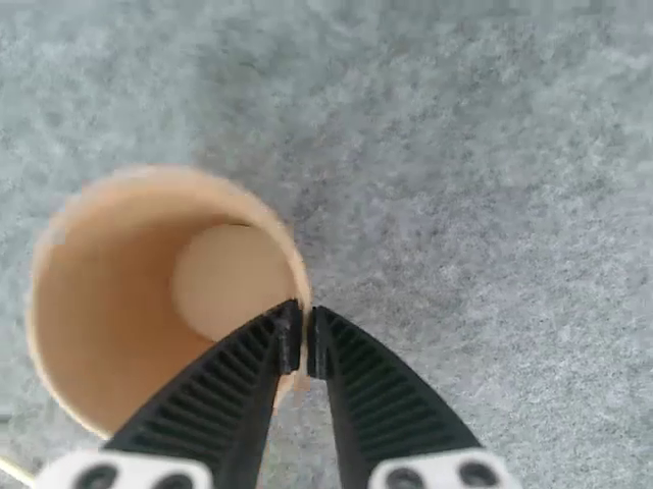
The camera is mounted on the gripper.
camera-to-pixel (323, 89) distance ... 18.6 cm
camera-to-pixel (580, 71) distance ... 18.2 cm
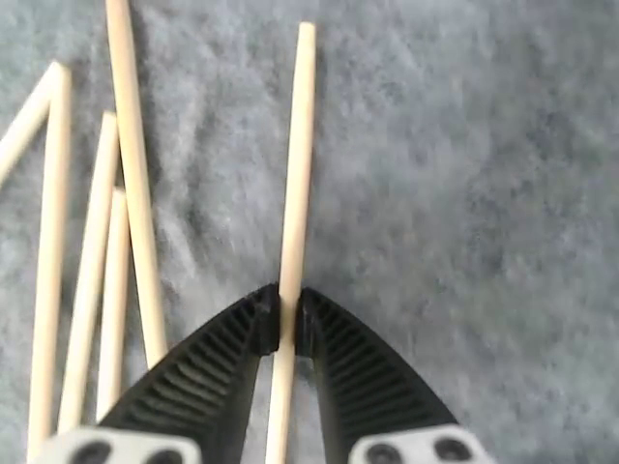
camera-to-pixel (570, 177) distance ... 11.1 cm
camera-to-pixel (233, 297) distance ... 12.4 cm
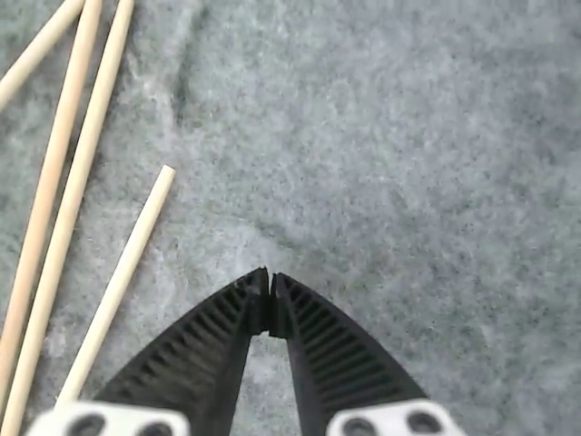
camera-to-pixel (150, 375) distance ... 8.6 cm
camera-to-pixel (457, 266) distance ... 13.4 cm
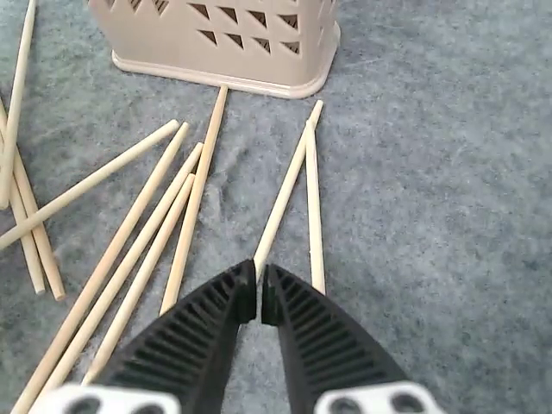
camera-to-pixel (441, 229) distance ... 18.4 cm
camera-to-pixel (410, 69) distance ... 23.1 cm
